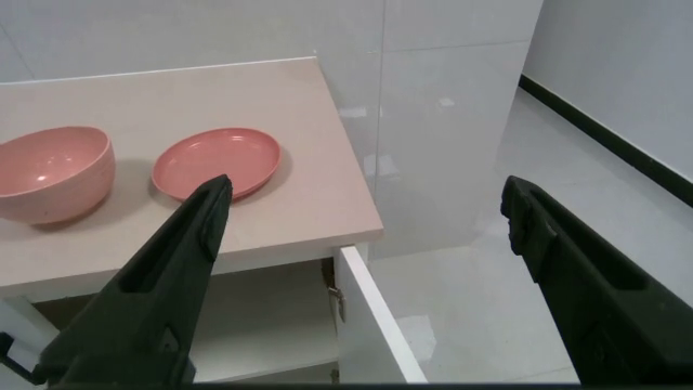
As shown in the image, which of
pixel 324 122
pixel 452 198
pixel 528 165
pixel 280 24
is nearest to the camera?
pixel 324 122

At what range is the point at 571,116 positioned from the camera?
1902 millimetres

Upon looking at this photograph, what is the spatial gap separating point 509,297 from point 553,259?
121.7cm

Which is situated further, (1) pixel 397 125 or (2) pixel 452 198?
(2) pixel 452 198

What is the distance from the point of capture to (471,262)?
1.275 metres

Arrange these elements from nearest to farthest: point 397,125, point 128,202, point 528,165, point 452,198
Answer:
point 128,202
point 397,125
point 452,198
point 528,165

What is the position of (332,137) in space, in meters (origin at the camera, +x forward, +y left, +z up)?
(0.545, 0.016, 0.086)

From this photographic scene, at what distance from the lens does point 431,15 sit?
847 mm

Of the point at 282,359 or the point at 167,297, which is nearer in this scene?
the point at 167,297

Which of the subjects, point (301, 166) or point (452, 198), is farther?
point (452, 198)

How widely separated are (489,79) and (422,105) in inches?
7.84

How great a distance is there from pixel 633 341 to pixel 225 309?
29.57 inches

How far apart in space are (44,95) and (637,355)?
96.1cm

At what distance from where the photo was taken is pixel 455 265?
1265 mm

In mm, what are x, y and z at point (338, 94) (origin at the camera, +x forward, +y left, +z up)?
(942, 14, 262)

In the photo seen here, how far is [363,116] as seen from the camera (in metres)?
1.000

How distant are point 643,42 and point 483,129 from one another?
0.993m

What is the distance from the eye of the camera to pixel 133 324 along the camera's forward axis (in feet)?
0.214

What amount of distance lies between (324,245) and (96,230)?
0.870 ft

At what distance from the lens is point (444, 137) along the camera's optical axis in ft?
3.603

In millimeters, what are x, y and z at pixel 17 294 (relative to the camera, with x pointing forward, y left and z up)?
(357, 331, -103)

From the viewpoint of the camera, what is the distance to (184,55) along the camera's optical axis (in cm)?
81.0

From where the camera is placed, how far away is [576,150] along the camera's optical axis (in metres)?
1.739
